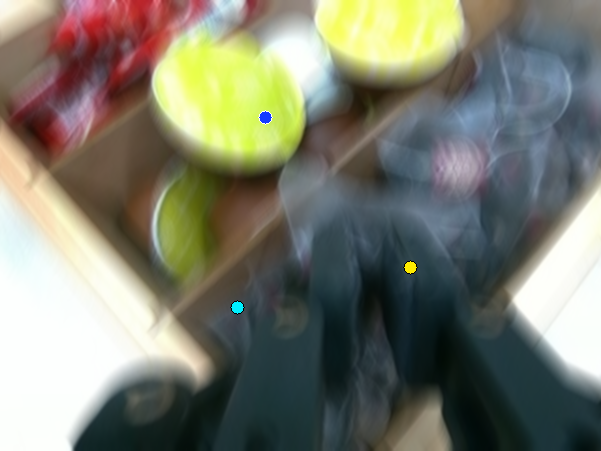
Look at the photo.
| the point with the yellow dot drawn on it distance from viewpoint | 8.0 cm. |
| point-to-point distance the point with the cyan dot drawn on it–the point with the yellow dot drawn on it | 7.6 cm. |
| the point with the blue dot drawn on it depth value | 14.5 cm. |
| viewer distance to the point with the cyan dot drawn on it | 13.9 cm. |
